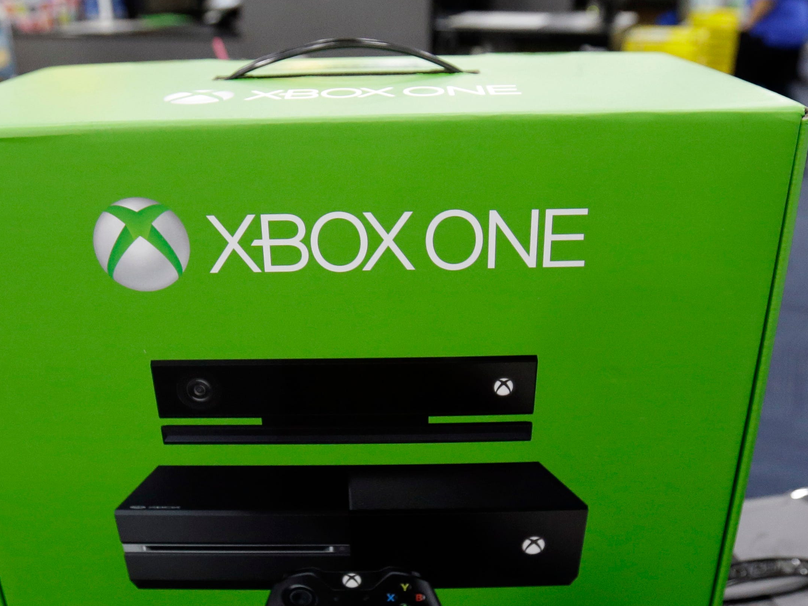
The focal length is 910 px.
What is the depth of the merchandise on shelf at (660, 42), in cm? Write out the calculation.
Edge pixels: (625, 33), (708, 47)
Real size ≈ 32.9 cm
Size in pixels = √((708 - 625)² + (47 - 33)²) = 84 px
Distance = focal length · real size / size in pixels = 910 · 32.9 / 84 = 356.4 cm
